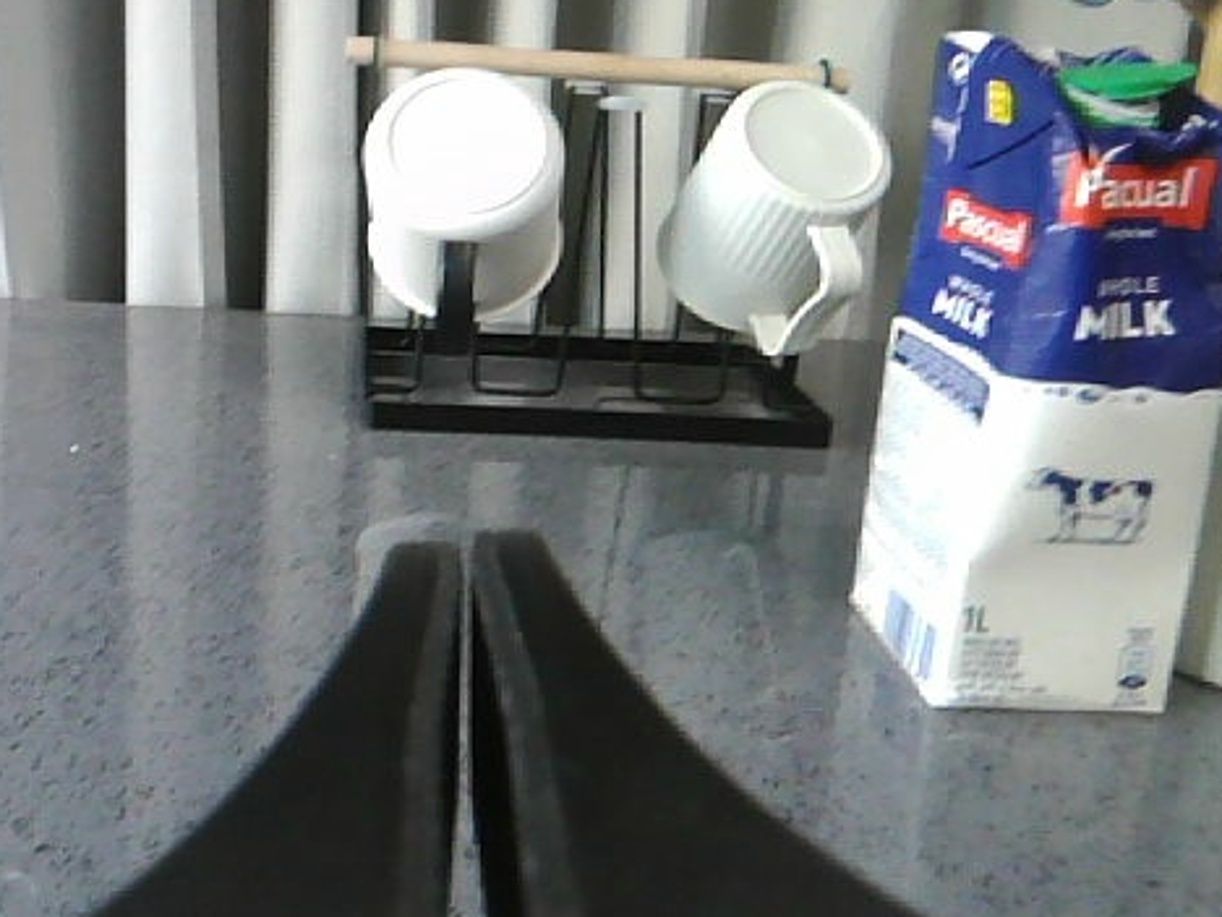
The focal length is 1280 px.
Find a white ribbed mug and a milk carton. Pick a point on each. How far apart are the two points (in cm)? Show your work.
White ribbed mug: at (758, 249), depth: about 56.4 cm
Milk carton: at (1053, 374), depth: about 36.1 cm
Difference in the image plane: about 5.9 cm
Depth difference = 56.4 - 36.1 = 20.3 cm
Distance = sqrt(difference in the image plane^2 + depth difference^2) = sqrt(5.9^2 + 20.3^2) = 21.1 cm
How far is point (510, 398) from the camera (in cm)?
62.2
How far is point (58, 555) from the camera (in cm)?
45.4
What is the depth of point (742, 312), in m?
0.600
